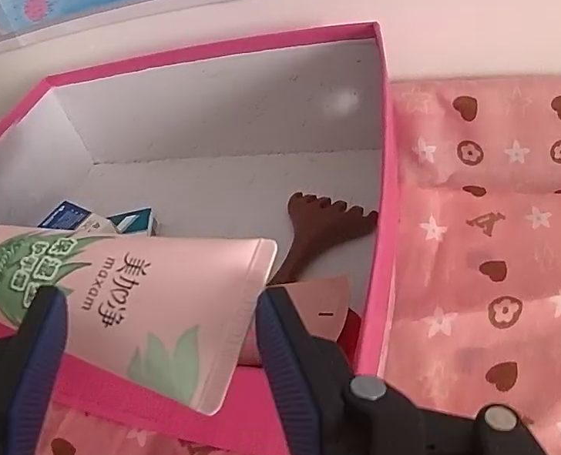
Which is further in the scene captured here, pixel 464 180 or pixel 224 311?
pixel 464 180

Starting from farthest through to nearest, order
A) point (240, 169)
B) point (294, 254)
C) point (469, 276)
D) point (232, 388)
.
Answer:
point (240, 169), point (294, 254), point (469, 276), point (232, 388)

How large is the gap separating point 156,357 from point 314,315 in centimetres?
11.8

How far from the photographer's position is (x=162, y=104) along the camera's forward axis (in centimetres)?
37.0

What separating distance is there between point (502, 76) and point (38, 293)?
342 mm

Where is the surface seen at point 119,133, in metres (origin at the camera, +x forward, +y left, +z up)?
(0.403, 0.143, 0.085)

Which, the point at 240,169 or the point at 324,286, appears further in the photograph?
the point at 240,169

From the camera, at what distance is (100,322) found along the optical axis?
4.81 inches

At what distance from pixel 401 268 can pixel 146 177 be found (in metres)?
0.238

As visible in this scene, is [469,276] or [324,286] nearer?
[324,286]

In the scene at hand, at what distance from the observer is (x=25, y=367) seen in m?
0.077

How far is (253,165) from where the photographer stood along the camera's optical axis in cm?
38.3

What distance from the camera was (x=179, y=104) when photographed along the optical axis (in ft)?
1.206

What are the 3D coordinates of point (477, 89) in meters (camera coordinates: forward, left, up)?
(0.312, -0.147, 0.092)

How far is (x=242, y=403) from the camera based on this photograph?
167mm

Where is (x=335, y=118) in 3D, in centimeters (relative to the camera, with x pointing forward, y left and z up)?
(35.0, -4.3, 8.0)

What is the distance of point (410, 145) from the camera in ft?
1.124

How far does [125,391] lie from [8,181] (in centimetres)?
23.2

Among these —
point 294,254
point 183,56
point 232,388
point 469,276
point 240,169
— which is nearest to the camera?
point 232,388

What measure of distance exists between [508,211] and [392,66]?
13.7 cm

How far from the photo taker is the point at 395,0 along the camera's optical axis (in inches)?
12.01

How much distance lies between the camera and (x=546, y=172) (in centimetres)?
32.5

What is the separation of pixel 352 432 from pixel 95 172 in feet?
1.345
